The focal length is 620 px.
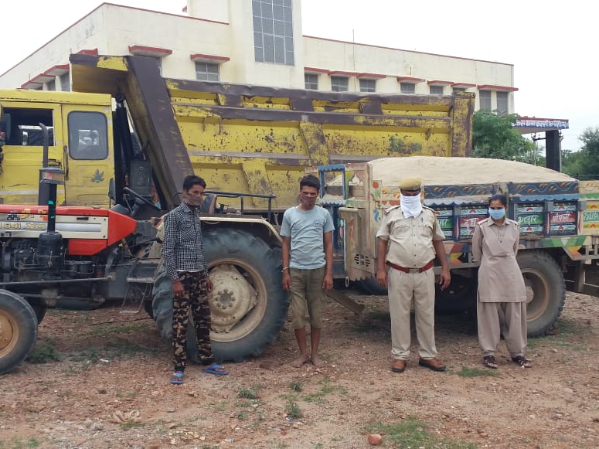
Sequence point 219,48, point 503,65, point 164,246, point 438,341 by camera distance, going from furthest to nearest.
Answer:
point 503,65 > point 219,48 > point 438,341 > point 164,246

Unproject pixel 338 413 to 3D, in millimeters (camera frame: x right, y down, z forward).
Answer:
(262, 1257, 4137)

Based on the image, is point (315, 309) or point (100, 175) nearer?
point (315, 309)

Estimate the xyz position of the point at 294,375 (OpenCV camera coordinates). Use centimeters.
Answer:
(-4, 121, 495)

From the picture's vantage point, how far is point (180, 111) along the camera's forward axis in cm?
659

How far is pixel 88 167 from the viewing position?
20.5ft

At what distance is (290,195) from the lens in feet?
23.9

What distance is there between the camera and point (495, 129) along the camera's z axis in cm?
1679

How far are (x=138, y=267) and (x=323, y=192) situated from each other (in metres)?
2.22

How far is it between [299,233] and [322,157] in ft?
7.93

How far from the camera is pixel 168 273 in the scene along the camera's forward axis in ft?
15.6

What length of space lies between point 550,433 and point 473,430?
47cm

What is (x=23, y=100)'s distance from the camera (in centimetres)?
603

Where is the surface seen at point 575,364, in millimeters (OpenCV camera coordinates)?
(2326, 1180, 5291)

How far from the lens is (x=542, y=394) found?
14.9 ft

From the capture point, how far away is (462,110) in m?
8.21

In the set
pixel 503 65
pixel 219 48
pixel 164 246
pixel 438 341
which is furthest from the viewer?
pixel 503 65

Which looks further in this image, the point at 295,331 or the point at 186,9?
the point at 186,9

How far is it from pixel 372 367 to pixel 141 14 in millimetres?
17820

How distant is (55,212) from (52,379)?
4.40 ft

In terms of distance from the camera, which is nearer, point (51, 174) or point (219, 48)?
point (51, 174)

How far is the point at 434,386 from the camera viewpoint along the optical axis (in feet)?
15.5

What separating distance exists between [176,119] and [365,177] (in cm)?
229
